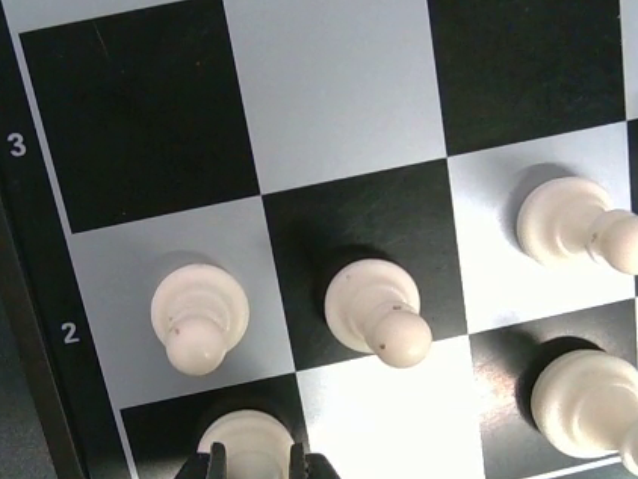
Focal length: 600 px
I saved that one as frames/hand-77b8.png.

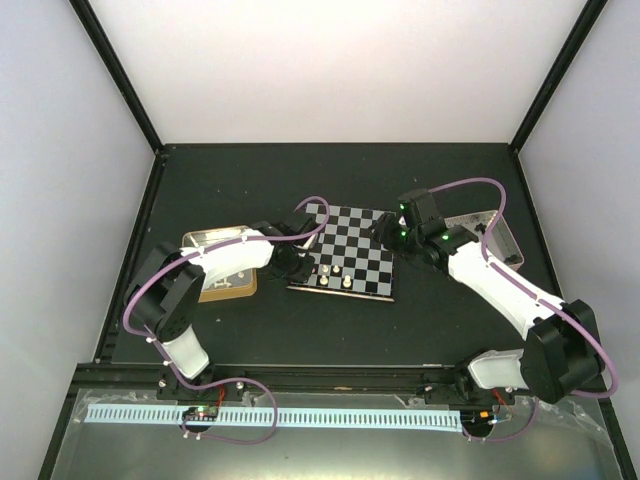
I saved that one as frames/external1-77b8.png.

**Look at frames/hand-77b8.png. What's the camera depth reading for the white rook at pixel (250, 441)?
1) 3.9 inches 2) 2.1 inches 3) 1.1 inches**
1

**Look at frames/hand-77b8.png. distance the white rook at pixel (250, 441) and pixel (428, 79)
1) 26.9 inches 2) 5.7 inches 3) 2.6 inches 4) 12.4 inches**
3

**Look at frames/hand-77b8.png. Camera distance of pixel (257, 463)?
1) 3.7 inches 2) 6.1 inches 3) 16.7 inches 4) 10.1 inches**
1

